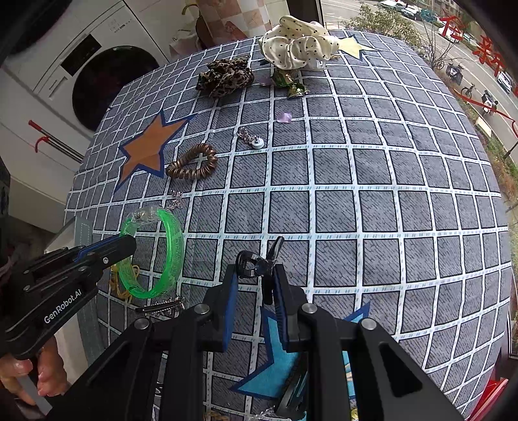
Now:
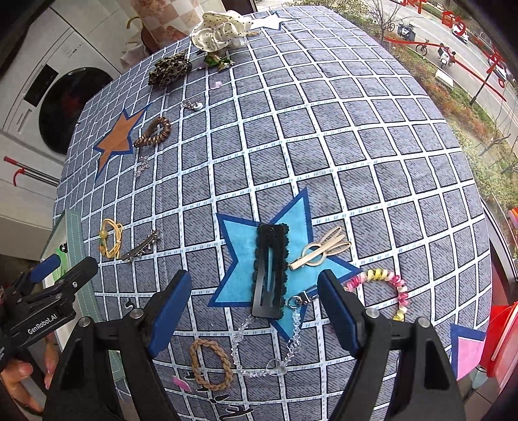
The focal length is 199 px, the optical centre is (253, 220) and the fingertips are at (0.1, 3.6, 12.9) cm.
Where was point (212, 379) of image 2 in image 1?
out of view
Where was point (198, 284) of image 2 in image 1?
[223, 369]
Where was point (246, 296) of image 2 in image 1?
[272, 392]
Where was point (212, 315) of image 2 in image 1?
[231, 397]
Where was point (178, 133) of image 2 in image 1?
[226, 174]
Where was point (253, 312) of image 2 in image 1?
[277, 411]
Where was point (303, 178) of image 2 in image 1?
[370, 291]
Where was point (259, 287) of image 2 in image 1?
[289, 392]
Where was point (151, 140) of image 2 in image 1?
[188, 173]
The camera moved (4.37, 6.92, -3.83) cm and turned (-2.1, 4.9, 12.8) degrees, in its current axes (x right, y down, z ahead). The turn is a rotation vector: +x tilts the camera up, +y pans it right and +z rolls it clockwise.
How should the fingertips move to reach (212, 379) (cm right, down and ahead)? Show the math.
Same point in image 1: out of view, so can't triangulate
Depth ≈ 15.7 cm
Right of the camera ≈ -4.3 cm
Down from the camera ≈ 16.6 cm
Offset = (right, down, depth) - fingertips = (-4.3, 16.6, 15.7) - (0.1, 3.6, 12.9) = (-4.4, 13.0, 2.8) cm
Would the fingertips close on that exact spot? no
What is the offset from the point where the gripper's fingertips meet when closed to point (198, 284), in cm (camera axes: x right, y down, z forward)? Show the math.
Same point in image 1: (223, 369)
Lens distortion: too large to triangulate
Depth ≈ 18.2 cm
Right of the camera ≈ -5.3 cm
Down from the camera ≈ 6.2 cm
Offset = (right, down, depth) - fingertips = (-5.3, 6.2, 18.2) - (0.1, 3.6, 12.9) = (-5.4, 2.6, 5.3) cm
Would the fingertips close on that exact spot? no
